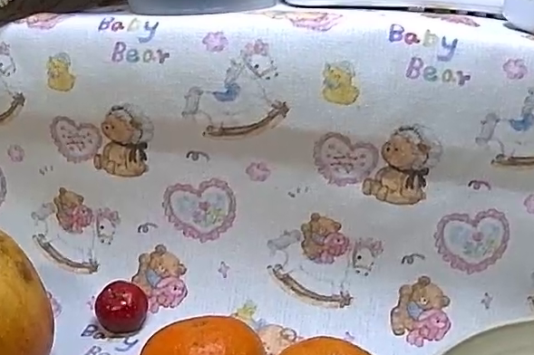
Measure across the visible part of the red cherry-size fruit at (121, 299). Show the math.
True size ≈ 2.8 cm
Edge pixels: (121, 280), (121, 336)
Size in the image = 336 - 280 = 56 px
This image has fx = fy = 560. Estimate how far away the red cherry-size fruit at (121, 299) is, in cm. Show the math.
Depth = focal length × true size / size in the image = 560 × 2.8 / 56 = 28.0 cm
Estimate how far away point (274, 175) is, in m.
0.257
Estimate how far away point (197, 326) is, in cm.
21.4
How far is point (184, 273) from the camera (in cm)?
28.4
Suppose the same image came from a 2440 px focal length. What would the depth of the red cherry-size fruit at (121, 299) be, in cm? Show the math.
Depth = focal length × true size / size in the image = 2440 × 2.8 / 56 = 122.0 cm
